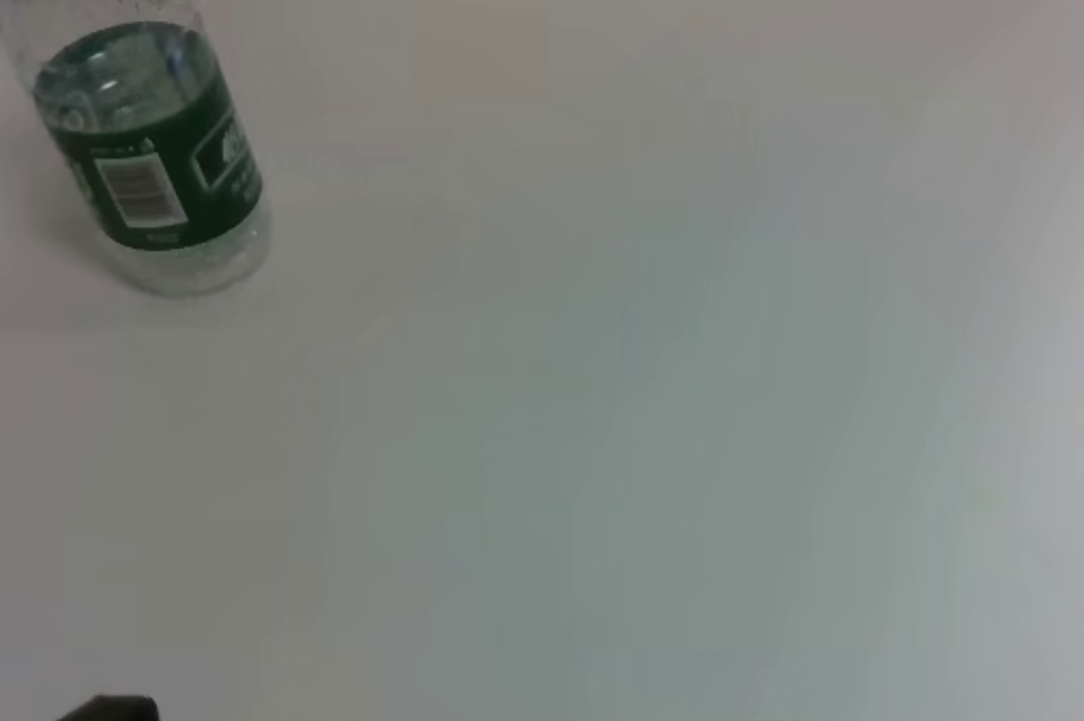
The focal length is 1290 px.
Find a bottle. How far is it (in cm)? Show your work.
Location: (108, 43)
Edges: (58, 146), (224, 81)
Apparent span = √((224 - 58)² + (146 - 81)²) = 178 px
True span ≈ 5.4 cm
Distance = focal length × true span / apparent span = 1290 × 5.4 / 178 = 39.1 cm
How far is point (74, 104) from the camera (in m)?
0.390
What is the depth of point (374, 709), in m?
0.351
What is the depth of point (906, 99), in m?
0.506
